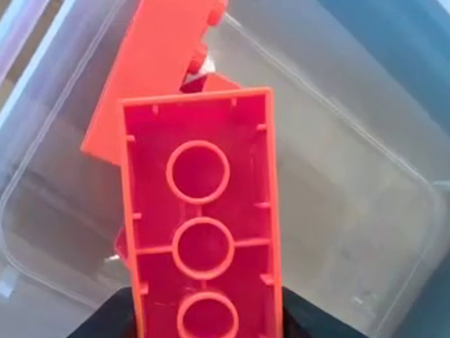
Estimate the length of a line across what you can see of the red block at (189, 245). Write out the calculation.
Physical size ≈ 3.2 cm
Endpoints: (126, 250), (279, 240)
Apparent size = √((279 − 126)² + (250 − 240)²) = 153 px
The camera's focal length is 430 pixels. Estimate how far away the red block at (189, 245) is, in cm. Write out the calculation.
Distance from the camera = focal length × physical size / apparent size = 430 × 3.2 / 153 = 9.0 cm
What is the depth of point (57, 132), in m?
0.15
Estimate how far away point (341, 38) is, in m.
0.17
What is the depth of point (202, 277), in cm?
8.8
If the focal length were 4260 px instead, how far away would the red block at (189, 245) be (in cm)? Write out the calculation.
Distance from the camera = focal length × physical size / apparent size = 4260 × 3.2 / 153 = 89.1 cm
